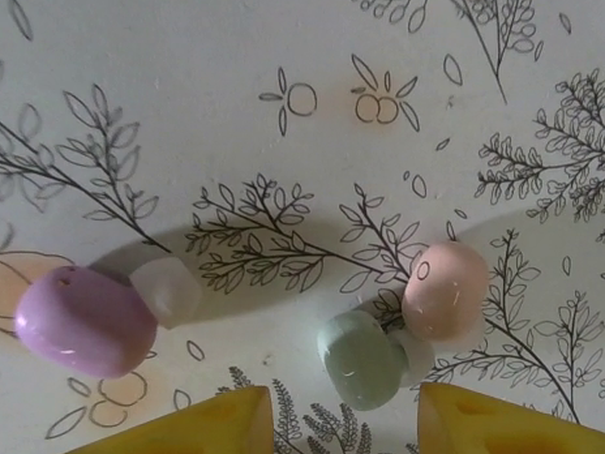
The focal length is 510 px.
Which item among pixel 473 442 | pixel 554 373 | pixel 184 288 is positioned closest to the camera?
pixel 473 442

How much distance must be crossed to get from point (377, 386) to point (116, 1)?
0.082 metres

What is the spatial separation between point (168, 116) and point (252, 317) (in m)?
0.042

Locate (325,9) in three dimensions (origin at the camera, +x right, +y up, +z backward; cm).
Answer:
(0.4, 3.7, -8.6)

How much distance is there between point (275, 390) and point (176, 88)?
66 millimetres

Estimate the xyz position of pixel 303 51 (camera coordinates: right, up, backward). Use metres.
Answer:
(0.000, 0.030, -0.087)

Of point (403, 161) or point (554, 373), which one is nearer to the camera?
point (403, 161)

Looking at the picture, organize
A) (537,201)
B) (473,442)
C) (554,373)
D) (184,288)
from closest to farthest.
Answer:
(473,442), (184,288), (537,201), (554,373)

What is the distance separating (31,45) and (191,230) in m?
0.038

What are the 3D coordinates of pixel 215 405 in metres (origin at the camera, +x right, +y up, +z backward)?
(-0.014, -0.029, -0.084)

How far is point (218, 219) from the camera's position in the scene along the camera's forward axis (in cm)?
9.4

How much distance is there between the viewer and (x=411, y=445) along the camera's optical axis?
13.0cm

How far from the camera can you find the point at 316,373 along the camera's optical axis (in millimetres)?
113

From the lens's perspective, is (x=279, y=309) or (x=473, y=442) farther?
(x=279, y=309)

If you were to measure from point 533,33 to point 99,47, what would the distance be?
8.1 cm

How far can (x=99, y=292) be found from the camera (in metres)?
0.082

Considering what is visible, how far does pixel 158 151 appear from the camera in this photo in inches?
3.42

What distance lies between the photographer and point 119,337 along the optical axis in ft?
0.270

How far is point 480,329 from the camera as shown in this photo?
0.123 meters

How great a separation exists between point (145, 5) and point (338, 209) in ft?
0.159

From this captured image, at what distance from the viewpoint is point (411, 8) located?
9.0 cm

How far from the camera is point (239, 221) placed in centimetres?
9.5

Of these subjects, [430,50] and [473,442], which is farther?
[430,50]
